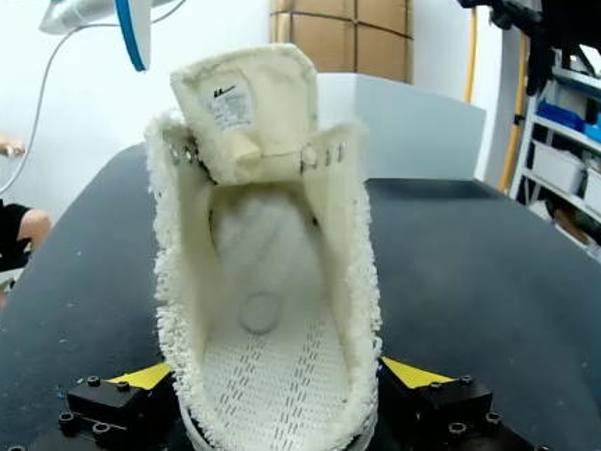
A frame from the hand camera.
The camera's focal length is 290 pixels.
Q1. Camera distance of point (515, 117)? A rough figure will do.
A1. Roughly 1.44 m from the viewpoint.

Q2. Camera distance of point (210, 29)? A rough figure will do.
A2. Roughly 1.19 m from the viewpoint.

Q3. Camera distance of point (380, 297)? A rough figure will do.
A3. Roughly 0.18 m from the viewpoint.

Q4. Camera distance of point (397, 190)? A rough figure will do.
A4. Roughly 0.37 m from the viewpoint.

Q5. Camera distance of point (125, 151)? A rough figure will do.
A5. Roughly 0.55 m from the viewpoint.

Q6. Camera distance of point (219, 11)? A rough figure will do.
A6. Roughly 1.16 m from the viewpoint.

